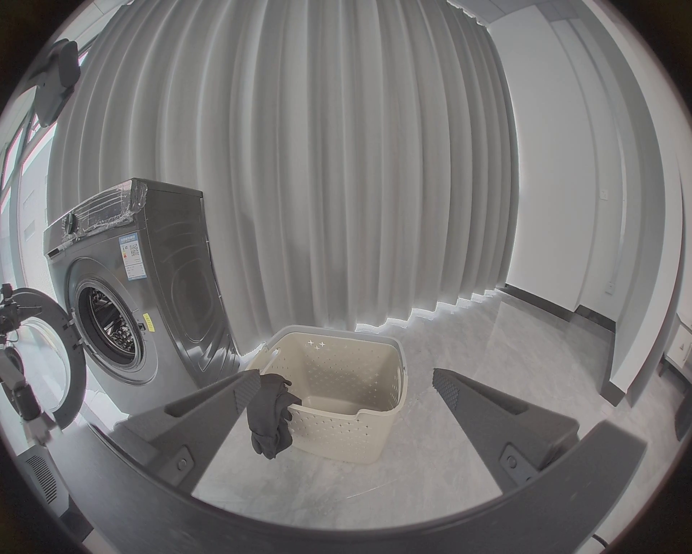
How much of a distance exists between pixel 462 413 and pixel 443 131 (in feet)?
4.26

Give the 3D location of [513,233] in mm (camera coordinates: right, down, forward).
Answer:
(1530, -394, 1338)

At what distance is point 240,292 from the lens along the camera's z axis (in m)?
0.83

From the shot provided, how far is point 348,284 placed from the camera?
0.95 metres

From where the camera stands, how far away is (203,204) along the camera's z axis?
2.023ft

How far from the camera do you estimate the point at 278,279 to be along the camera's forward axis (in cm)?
87.6

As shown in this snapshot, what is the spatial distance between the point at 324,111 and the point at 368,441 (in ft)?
3.88

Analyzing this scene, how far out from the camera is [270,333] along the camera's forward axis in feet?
3.01

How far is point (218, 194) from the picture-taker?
65.3 cm

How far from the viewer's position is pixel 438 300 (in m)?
1.29

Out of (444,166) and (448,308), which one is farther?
(448,308)

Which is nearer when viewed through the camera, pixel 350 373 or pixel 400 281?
pixel 350 373

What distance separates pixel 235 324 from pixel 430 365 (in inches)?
38.23

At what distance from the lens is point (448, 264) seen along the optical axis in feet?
3.90

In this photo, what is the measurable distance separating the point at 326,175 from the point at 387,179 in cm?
29.7

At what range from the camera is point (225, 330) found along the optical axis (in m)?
0.74

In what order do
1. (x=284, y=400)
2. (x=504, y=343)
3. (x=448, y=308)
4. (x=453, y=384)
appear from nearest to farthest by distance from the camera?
(x=453, y=384) < (x=284, y=400) < (x=504, y=343) < (x=448, y=308)

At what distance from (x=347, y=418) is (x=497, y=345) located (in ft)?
3.46

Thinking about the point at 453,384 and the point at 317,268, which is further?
the point at 317,268

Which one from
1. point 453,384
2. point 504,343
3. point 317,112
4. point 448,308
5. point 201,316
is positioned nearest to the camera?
point 453,384

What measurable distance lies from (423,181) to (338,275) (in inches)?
27.86

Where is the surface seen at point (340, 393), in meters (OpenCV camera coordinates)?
(-0.022, 0.447, 0.649)

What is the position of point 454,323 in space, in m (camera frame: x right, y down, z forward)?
(0.726, 0.315, 1.134)
